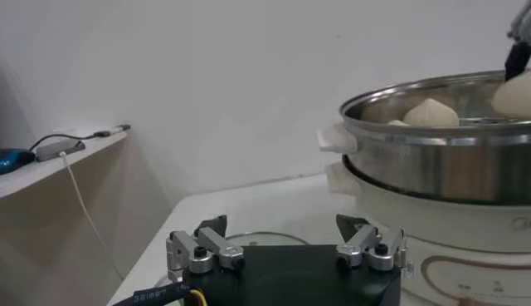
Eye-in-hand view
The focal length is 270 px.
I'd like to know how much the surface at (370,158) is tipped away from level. 89°.
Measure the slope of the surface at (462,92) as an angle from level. 73°.
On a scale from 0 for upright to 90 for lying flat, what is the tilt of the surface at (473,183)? 3°.
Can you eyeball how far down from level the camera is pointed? 19°.
